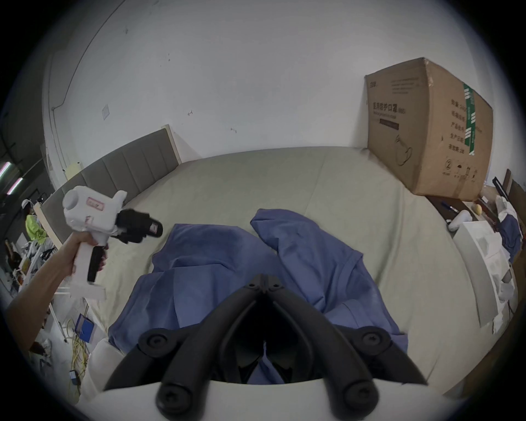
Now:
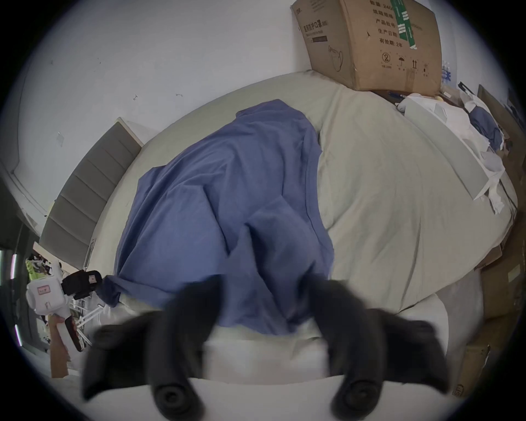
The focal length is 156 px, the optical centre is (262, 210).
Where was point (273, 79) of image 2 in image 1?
[330, 150]
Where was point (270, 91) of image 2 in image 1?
[331, 167]
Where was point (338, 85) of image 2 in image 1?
[397, 183]
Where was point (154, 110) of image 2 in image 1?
[203, 133]
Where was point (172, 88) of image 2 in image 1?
[229, 120]
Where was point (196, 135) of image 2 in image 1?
[246, 192]
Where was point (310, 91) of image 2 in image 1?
[373, 186]
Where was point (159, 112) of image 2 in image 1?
[207, 138]
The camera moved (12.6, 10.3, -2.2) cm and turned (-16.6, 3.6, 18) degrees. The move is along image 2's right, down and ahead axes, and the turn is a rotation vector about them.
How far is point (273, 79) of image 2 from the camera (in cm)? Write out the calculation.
Same point in image 1: (330, 150)
Lens distortion: too large to triangulate
Depth by eye ≈ 71.8 cm
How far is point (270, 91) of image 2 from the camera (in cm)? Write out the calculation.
Same point in image 1: (331, 167)
Lens distortion: too large to triangulate
Depth by eye ≈ 57.3 cm
